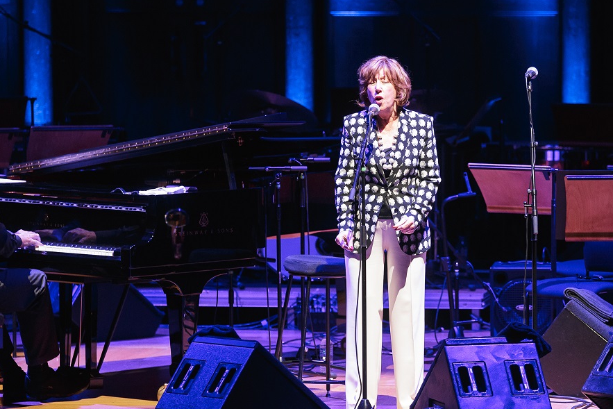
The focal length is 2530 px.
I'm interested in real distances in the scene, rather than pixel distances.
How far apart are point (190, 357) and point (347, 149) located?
1261 mm

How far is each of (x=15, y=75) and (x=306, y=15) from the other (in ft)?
9.09

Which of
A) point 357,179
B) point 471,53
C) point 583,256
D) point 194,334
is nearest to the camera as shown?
point 357,179

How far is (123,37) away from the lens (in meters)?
23.5

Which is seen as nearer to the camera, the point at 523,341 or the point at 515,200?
the point at 523,341

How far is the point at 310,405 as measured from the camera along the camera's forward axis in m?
10.7

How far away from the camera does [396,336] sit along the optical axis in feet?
37.8

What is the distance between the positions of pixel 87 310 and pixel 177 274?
55.1 inches

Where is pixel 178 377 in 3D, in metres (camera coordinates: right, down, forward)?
(-0.55, 0.74, 10.83)

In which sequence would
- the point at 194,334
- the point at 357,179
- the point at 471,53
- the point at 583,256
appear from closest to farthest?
the point at 357,179, the point at 194,334, the point at 583,256, the point at 471,53

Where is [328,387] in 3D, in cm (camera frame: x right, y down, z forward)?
(11, 97, 1337)

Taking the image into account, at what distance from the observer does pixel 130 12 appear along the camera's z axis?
2343 centimetres

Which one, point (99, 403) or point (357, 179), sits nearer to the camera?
point (357, 179)

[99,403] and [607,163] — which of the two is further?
[607,163]

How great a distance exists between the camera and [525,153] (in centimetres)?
2087

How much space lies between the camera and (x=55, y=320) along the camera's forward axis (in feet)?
43.7

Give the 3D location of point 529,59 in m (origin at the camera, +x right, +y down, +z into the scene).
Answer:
(2.03, -1.33, 23.08)

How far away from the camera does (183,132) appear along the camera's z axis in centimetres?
1250

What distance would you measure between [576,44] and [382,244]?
11.8 m

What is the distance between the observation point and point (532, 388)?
1058cm

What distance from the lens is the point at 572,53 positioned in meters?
22.9

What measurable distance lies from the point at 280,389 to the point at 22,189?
10.7 ft

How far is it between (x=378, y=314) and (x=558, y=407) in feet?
4.65
